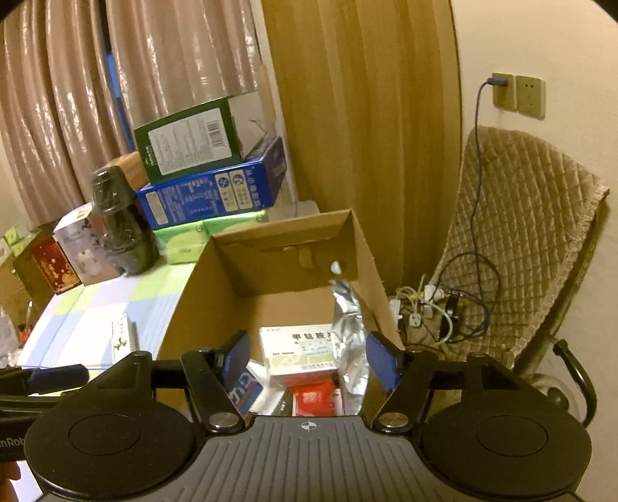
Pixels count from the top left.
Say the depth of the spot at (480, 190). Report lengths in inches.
23.0 in
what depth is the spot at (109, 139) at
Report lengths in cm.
118.2 cm
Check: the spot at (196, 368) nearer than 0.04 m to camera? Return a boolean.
False
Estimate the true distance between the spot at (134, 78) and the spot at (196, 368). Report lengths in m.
1.646 m
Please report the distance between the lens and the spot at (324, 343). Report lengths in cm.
31.6 cm
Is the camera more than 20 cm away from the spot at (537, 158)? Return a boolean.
True
